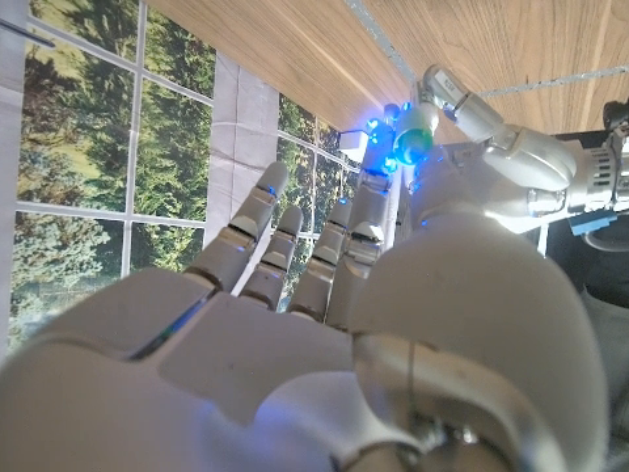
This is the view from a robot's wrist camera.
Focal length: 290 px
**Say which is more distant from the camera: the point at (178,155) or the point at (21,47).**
The point at (178,155) is deeper.

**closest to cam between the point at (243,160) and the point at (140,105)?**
Looks like the point at (140,105).

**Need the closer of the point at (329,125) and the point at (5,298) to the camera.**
It's the point at (5,298).

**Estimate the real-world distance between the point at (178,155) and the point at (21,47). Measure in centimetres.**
~19.6cm

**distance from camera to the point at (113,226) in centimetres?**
It's about 43.3cm away.

